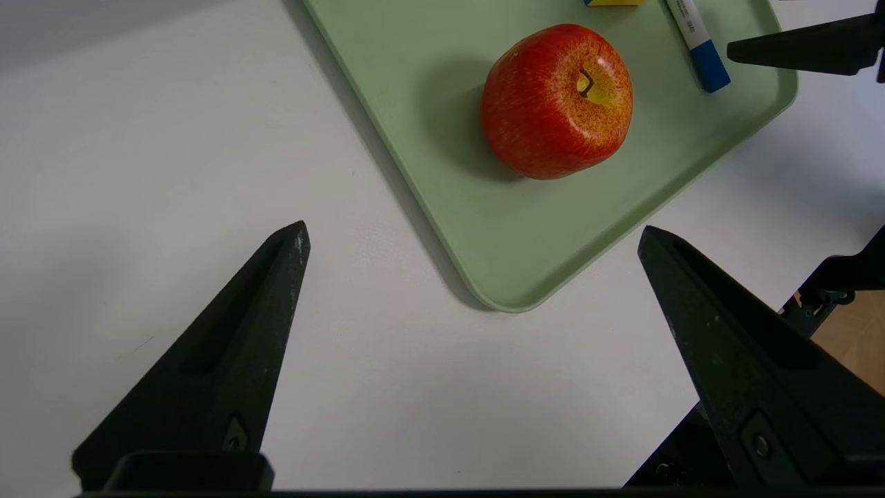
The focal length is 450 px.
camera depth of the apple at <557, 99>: 21.2 cm
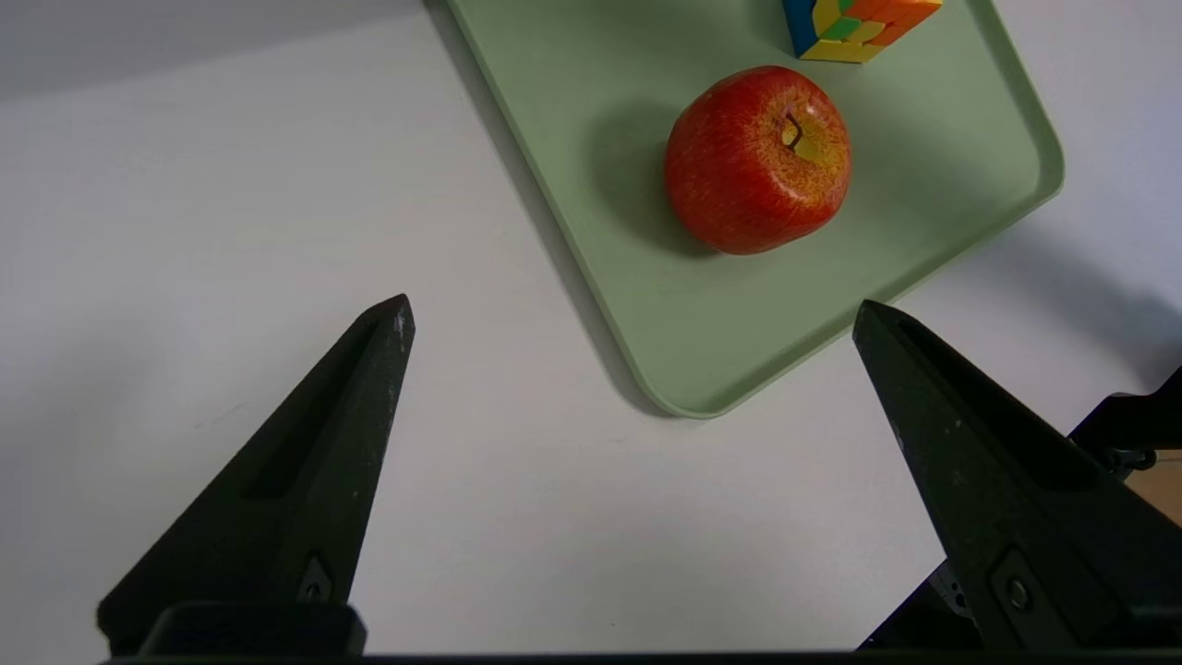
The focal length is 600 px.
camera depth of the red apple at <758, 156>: 23.4 cm
